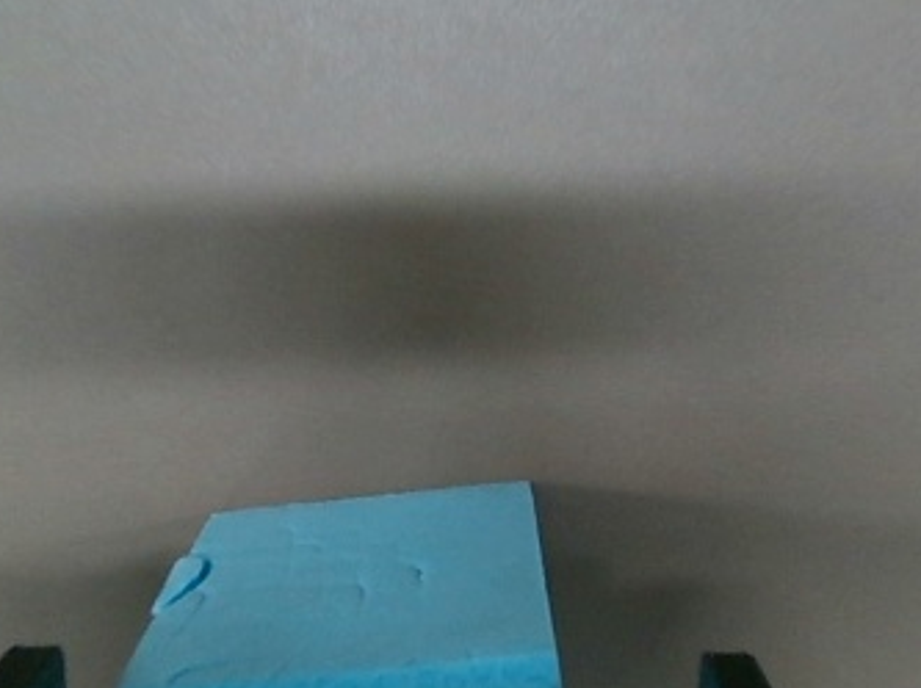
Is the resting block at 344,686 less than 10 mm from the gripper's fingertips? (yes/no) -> No.
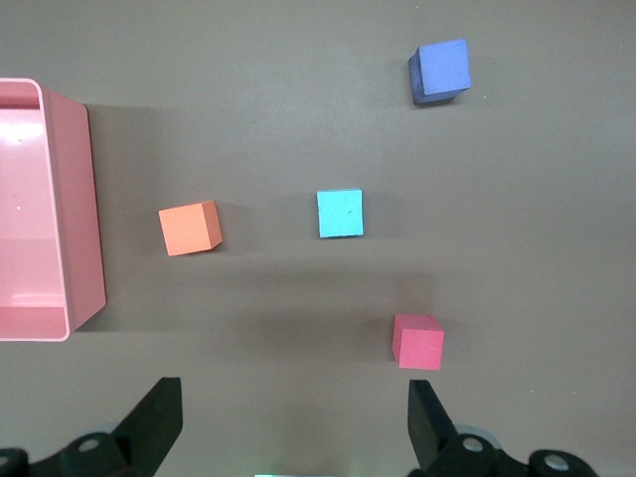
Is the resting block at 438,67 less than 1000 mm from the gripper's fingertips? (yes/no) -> Yes.
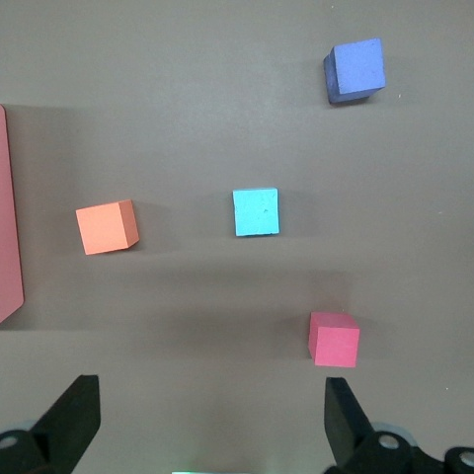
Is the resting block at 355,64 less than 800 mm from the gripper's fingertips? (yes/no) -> Yes.
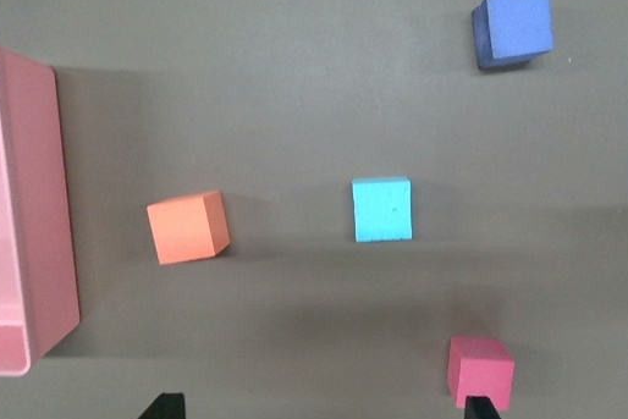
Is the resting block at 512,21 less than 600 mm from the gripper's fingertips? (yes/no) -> Yes.
